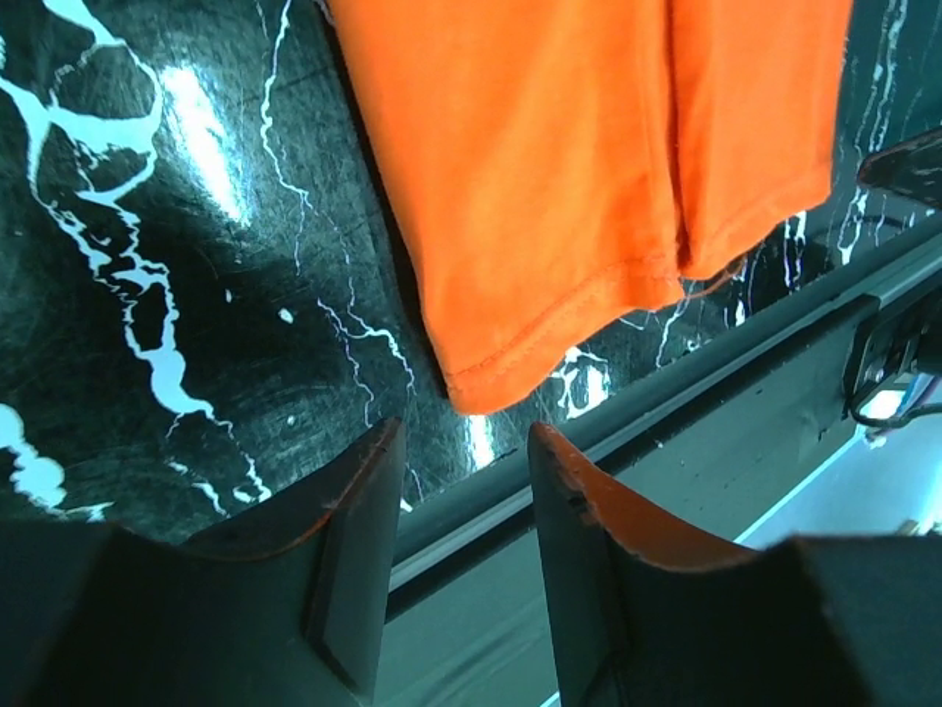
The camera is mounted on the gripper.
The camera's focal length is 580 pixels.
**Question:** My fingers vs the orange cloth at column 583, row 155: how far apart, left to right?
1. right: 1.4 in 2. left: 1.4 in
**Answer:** 1. right: 1.4 in

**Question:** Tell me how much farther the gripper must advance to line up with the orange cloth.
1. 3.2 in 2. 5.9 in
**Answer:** 1. 3.2 in

